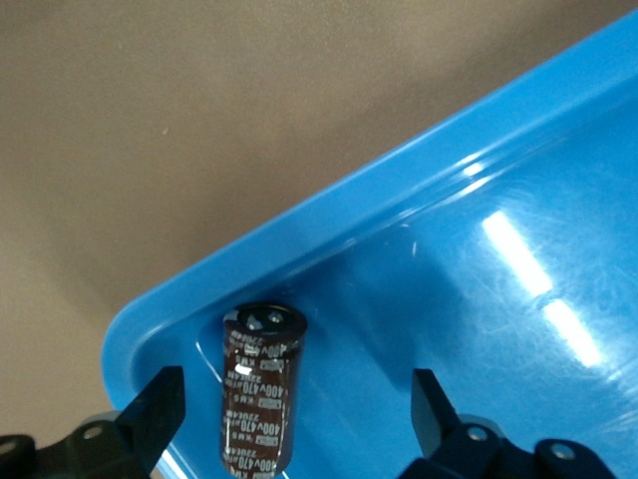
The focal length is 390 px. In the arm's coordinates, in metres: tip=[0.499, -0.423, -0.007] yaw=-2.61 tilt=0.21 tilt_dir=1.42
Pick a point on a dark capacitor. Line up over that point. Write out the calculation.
Dark capacitor: at (261, 387)
Going straight down, the gripper lands at: (297, 390)
Gap right in the picture: about -0.005 m
Gap up in the picture: about 0.023 m
Picture right, in the arm's axes = (cos(yaw), sin(yaw)) = (cos(-2.61), sin(-2.61)) = (-0.862, -0.507)
Picture up, in the arm's axes = (-sin(yaw), cos(yaw)) = (0.507, -0.862)
Move = gap right * picture right + gap up * picture up = -0.005 * (-0.862, -0.507) + 0.023 * (0.507, -0.862) = (0.016, -0.017) m
Goal = tip + move = (0.499, -0.423) + (0.016, -0.017) = (0.515, -0.440) m
Distance to move = sqrt(0.016^2 + (-0.017)^2) = 0.023 m
Lined up to begin with (within 0.02 m)? 0.023 >= 0.02, so no
